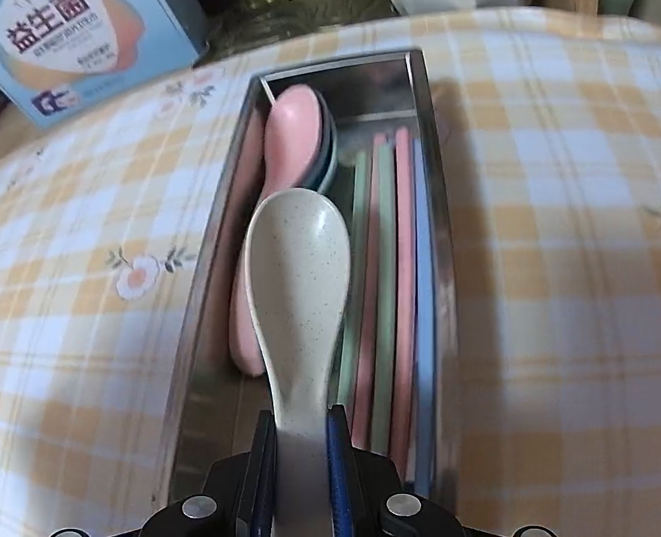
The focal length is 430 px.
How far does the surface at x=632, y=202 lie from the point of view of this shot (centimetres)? 17.4 cm
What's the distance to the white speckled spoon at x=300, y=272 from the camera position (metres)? 0.143 m
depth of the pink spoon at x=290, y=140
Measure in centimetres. 20.9 cm
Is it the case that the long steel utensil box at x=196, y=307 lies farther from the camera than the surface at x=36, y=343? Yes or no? no
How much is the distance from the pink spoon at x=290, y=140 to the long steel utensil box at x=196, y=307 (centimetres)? 10.1 cm
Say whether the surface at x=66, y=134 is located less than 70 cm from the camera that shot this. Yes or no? yes
